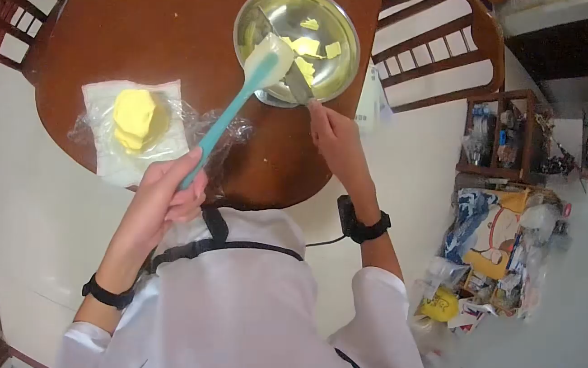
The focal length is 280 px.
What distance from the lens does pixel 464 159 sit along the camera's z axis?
5.548 ft

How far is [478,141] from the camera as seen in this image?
160.3cm

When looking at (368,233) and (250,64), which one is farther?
(368,233)

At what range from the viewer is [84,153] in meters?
0.499

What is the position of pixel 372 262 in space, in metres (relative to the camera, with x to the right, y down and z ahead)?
(0.125, 0.124, 0.415)

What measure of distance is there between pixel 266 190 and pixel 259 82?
33.8cm

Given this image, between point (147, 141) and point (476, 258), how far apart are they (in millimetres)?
1852

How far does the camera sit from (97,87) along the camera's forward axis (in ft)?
1.569

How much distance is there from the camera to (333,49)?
56.7 centimetres

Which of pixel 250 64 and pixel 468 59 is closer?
pixel 250 64

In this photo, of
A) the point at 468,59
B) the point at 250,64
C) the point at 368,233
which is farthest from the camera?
the point at 468,59

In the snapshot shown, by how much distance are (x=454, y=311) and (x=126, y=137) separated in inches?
84.16

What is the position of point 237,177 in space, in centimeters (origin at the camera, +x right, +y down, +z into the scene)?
(-12.5, -1.3, 60.8)

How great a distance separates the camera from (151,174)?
276 mm

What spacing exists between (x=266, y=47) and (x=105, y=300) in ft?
1.254

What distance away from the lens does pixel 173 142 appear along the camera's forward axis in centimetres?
54.8

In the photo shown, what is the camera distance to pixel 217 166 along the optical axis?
0.582 meters

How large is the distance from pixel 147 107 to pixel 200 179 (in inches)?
10.69

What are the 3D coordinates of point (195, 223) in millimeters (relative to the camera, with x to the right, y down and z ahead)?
(-176, 74, 475)

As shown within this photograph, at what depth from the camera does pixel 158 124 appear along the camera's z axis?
51.3cm

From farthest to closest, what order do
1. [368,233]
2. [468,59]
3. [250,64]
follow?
[468,59] → [368,233] → [250,64]

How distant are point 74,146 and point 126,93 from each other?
8.08 inches
